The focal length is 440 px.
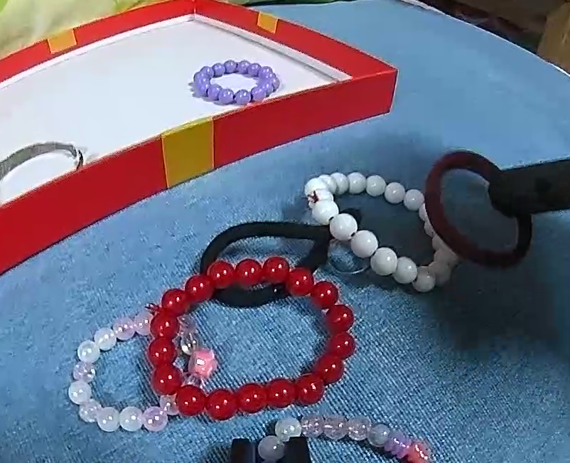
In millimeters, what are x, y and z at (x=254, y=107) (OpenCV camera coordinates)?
(-14, -60, 204)

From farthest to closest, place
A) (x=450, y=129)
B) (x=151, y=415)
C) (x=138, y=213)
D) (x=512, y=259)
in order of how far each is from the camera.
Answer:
1. (x=450, y=129)
2. (x=138, y=213)
3. (x=512, y=259)
4. (x=151, y=415)

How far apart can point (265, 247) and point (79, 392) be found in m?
0.090

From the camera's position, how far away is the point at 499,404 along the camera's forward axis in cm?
13.3

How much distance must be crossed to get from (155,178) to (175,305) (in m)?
0.077

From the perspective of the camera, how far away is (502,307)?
0.533 feet

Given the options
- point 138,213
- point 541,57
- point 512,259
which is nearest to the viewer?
point 512,259

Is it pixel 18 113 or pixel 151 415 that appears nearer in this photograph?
pixel 151 415

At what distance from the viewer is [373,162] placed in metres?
0.224

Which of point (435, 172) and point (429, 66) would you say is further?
point (429, 66)

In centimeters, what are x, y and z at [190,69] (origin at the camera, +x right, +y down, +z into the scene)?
(-6.7, -12.3, 30.5)

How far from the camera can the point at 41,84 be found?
1.027 ft

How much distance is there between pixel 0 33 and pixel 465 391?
45.7 centimetres

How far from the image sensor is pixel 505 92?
13.25 inches

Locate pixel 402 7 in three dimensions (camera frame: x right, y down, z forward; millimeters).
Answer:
(166, -330, 554)

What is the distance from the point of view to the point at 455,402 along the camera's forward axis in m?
0.132

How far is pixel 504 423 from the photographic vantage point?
0.128 metres

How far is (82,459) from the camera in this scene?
0.366ft

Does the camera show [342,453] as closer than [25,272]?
Yes

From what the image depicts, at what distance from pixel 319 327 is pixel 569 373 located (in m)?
0.107

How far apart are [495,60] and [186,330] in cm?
43.5

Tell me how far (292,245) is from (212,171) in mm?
63

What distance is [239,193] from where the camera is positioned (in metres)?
0.200
